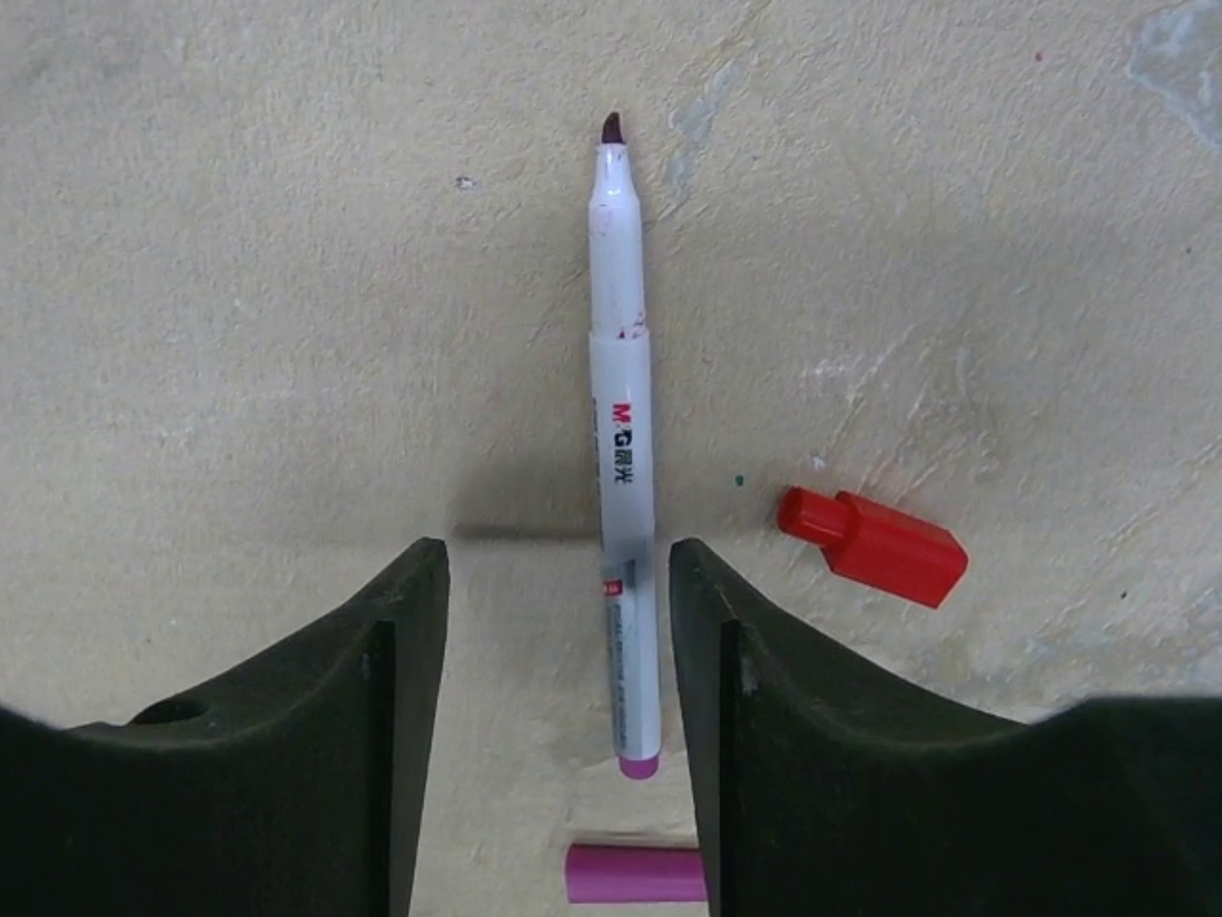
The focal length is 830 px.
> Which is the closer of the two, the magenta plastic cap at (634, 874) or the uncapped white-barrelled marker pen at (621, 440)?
Going with the uncapped white-barrelled marker pen.
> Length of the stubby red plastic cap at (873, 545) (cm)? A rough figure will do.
That's around 4cm.
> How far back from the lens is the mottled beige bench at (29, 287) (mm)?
Around 135mm.
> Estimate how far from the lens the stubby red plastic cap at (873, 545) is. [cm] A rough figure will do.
15cm or so.
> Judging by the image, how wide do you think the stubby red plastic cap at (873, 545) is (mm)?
The stubby red plastic cap at (873, 545): about 15mm.
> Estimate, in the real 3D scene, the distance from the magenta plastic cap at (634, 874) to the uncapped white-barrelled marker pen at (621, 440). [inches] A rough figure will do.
About 4in apart.
